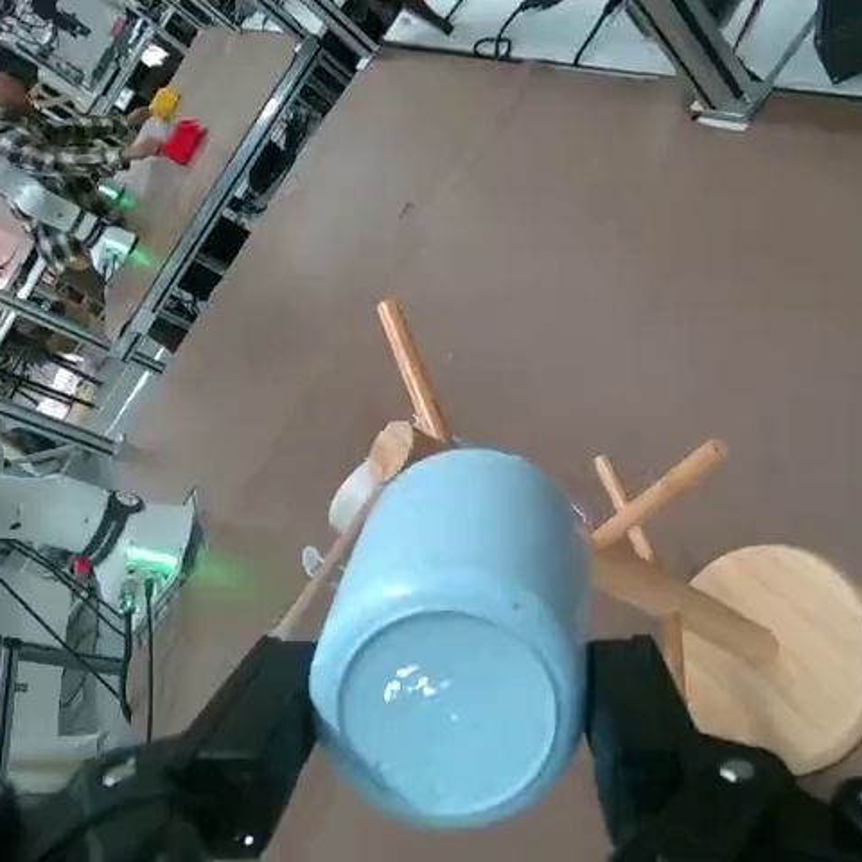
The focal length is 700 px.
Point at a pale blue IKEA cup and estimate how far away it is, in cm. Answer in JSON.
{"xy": [448, 674], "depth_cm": 11.7}
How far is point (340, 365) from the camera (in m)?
1.10
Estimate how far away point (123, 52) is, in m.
4.88
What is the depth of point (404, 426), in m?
0.27
